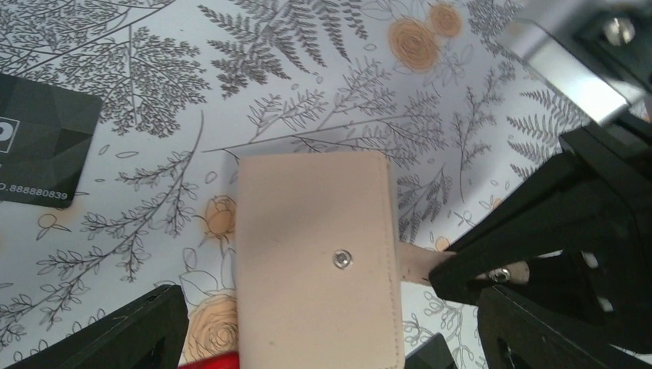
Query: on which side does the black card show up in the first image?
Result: left
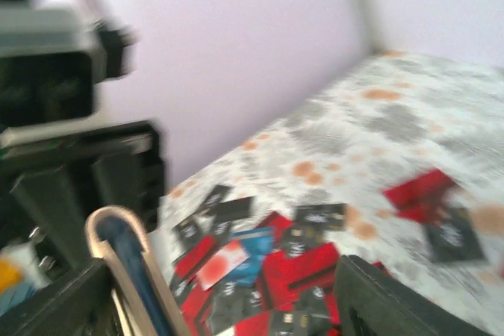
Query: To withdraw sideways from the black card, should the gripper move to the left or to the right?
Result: left
